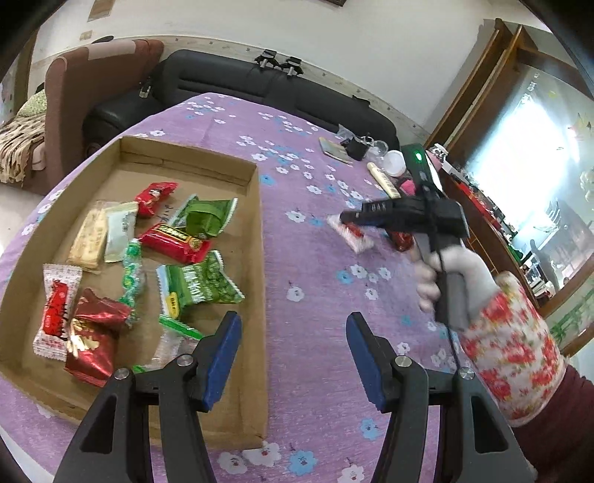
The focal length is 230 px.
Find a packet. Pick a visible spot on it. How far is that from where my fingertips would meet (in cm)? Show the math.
Where the fingertips would meet: at (293, 315), depth ~ 13.1 cm
Packet: at (352, 237), depth ~ 31.5 cm
Forward = object depth - fingertip depth = 31.5 - 13.1 = 18.4 cm
Right of the fingertips ~ 8.4 cm
Down from the fingertips ~ -6.1 cm
Distance = sqrt(forward**2 + right**2 + down**2) = sqrt(18.4**2 + 8.4**2 + (-6.1)**2) = 21.1 cm
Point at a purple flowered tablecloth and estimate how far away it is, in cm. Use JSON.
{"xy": [315, 297], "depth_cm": 23.3}
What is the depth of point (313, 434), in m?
0.14
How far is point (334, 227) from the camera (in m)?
0.33
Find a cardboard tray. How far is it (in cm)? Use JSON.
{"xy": [256, 260], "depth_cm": 19.1}
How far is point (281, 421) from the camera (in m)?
0.14
